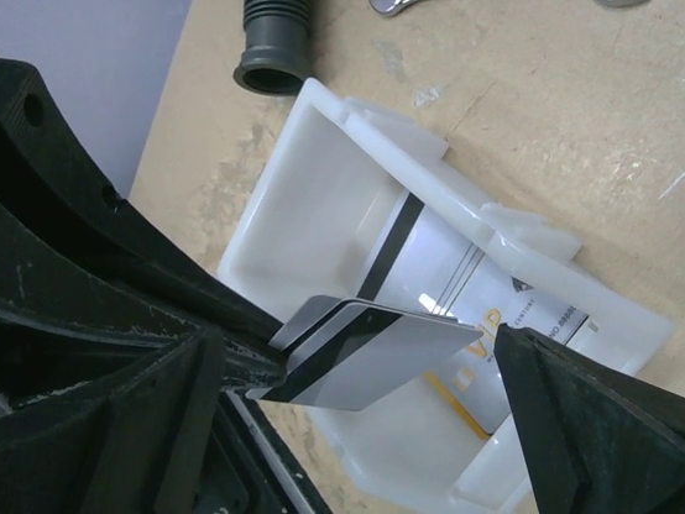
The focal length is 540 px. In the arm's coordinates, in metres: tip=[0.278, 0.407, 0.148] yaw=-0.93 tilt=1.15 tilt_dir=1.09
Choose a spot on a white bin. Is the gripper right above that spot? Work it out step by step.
White bin: pixel (328, 205)
Going straight down, the gripper lands at: (471, 353)
Offset right in the picture ≈ -0.112 m
Offset up in the picture ≈ 0.080 m
Picture right, in the arm's axes = (cos(yaw), sin(yaw)) = (cos(-0.93), sin(-0.93)) = (0.598, -0.802)
Picture up, in the arm's axes = (-sin(yaw), cos(yaw)) = (0.802, 0.598)
Move = offset right × picture right + offset up × picture up = -0.112 × (0.598, -0.802) + 0.080 × (0.802, 0.598) = (-0.003, 0.138) m
Target = tip + move = (0.278, 0.407) + (-0.003, 0.138) = (0.275, 0.545) m
Length of the move = √((-0.003)² + 0.138²) = 0.138 m
Lined up (within 0.02 m)? 0.138 ≥ 0.02, so no
